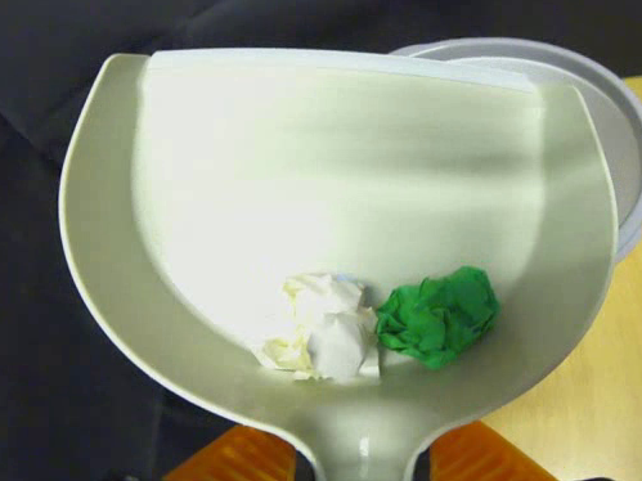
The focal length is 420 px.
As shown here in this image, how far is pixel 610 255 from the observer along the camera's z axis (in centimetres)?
11.0

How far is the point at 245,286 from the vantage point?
14.0 centimetres

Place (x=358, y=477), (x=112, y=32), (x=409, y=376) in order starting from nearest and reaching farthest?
(x=358, y=477)
(x=409, y=376)
(x=112, y=32)

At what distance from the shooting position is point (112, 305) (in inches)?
4.35

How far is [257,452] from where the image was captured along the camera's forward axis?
94 millimetres

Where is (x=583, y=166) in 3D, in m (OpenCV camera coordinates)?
(0.099, -0.031, 0.130)

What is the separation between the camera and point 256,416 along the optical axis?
0.10 metres

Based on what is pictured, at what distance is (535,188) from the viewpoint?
5.77 inches

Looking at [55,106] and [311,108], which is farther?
[55,106]

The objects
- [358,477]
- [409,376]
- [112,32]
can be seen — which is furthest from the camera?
[112,32]

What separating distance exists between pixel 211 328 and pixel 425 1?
0.37m

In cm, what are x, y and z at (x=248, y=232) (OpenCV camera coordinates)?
(-2.5, -0.3, 14.3)

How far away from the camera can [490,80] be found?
0.15m

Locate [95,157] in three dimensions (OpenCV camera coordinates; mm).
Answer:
(-80, -32, 128)

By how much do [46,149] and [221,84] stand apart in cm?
42.5

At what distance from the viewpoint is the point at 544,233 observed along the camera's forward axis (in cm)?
14.1

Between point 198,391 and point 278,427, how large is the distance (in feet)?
0.08

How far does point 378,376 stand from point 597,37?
0.45m

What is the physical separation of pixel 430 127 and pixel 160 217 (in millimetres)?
108

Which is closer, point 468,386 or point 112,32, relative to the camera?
point 468,386

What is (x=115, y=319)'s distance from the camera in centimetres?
10.7

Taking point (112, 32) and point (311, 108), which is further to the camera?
point (112, 32)

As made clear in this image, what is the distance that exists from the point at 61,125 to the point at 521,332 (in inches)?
19.94
